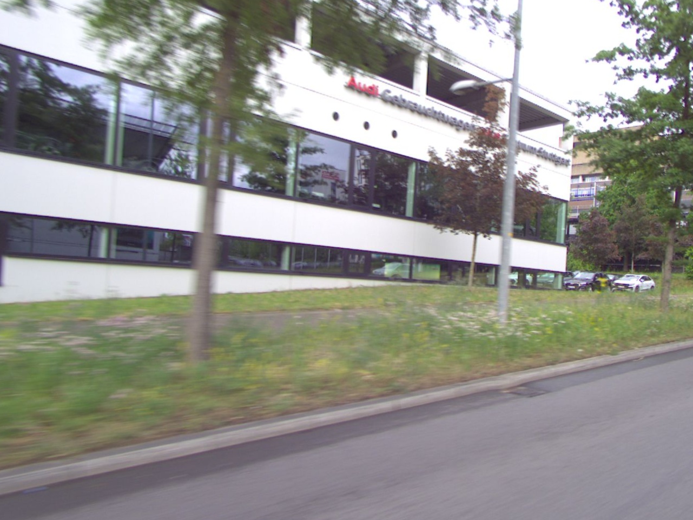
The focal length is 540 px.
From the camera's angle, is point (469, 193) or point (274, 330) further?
point (469, 193)

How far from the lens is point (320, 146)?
635cm

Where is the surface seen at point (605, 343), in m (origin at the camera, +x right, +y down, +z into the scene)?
(4.69, 1.45, 9.45)

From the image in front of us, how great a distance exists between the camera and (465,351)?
763cm

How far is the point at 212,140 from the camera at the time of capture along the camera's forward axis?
19.8 feet

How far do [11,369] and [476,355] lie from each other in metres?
5.66

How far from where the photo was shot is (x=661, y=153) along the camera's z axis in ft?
49.6

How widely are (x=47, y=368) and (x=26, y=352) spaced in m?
0.24

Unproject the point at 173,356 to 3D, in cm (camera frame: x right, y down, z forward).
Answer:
(-195, 105, 619)

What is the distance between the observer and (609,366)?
27.5ft

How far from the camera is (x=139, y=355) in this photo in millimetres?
5676

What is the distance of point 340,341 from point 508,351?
2598 mm

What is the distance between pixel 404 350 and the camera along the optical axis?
7779mm

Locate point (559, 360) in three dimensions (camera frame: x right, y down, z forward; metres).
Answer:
(3.23, 1.47, 7.94)

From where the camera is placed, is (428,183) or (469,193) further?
(428,183)

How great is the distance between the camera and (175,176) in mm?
16795

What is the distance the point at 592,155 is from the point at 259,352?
12.8 meters

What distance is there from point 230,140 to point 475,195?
1470cm

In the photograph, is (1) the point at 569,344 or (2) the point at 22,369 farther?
(1) the point at 569,344

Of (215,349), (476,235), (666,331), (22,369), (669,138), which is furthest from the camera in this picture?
(476,235)

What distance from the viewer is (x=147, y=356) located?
606 cm

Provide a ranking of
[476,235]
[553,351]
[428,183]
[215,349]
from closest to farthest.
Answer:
1. [215,349]
2. [553,351]
3. [476,235]
4. [428,183]

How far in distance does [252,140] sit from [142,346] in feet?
7.81
